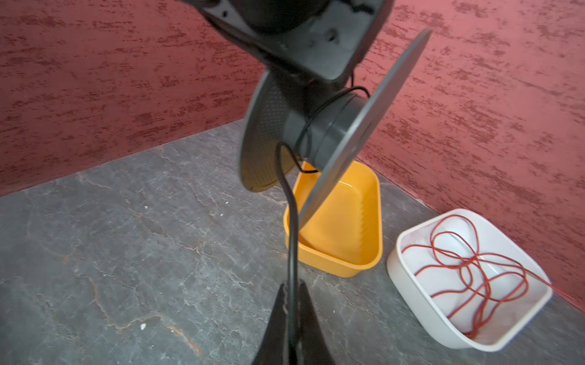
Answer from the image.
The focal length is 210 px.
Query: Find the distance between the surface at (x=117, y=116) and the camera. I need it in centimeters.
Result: around 46.4 cm
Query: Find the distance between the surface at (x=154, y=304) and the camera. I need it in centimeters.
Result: around 28.5 cm
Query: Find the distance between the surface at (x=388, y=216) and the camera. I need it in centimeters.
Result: around 46.2 cm
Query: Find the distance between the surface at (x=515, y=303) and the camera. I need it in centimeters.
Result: around 33.1 cm
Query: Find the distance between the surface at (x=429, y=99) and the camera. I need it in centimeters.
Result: around 43.8 cm
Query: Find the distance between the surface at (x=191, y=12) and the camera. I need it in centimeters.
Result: around 45.5 cm
